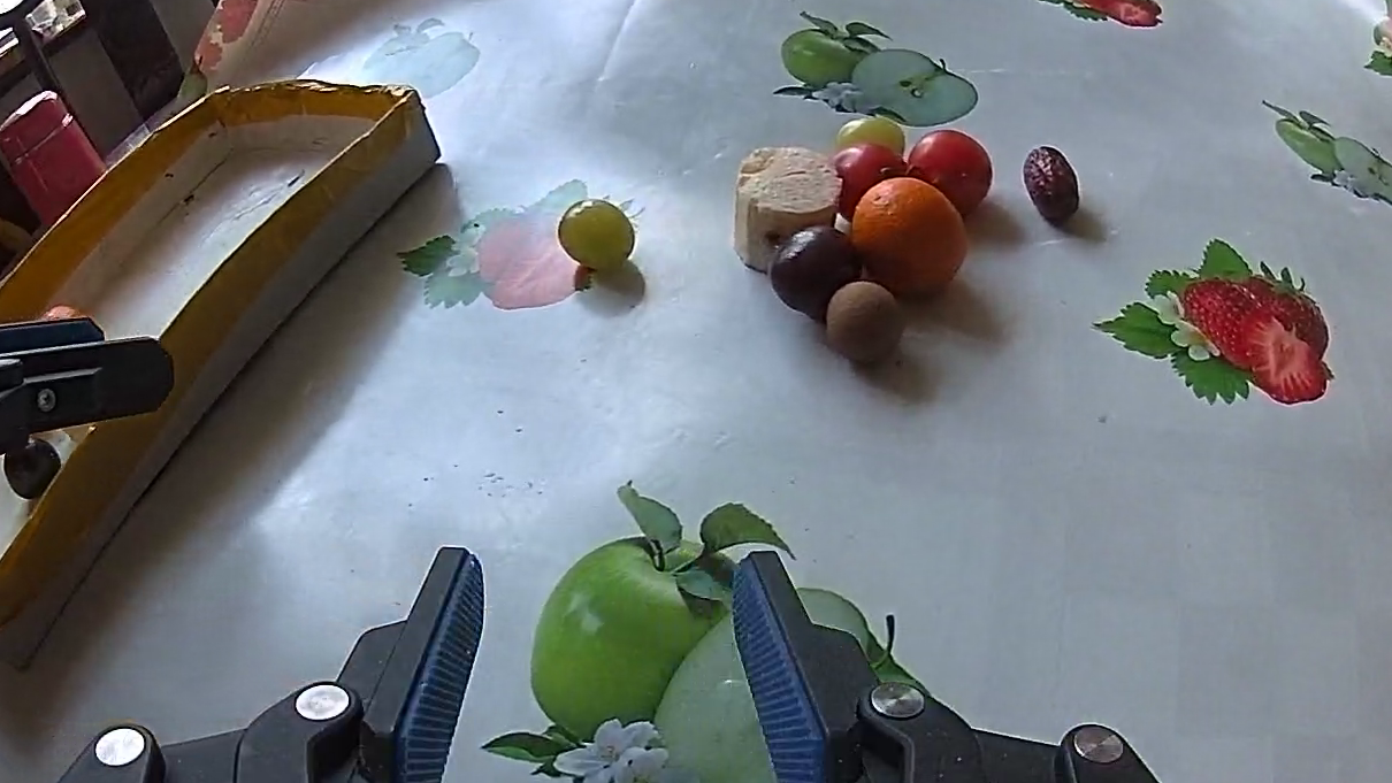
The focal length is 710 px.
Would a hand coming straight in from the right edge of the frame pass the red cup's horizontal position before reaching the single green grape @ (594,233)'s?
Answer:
no
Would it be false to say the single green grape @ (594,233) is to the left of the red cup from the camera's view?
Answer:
yes
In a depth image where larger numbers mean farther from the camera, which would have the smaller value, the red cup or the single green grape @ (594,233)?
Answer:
the single green grape
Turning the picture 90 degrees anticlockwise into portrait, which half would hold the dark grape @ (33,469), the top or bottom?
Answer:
bottom
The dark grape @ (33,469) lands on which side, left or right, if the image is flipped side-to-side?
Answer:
right
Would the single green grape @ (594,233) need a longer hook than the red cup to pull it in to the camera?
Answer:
no
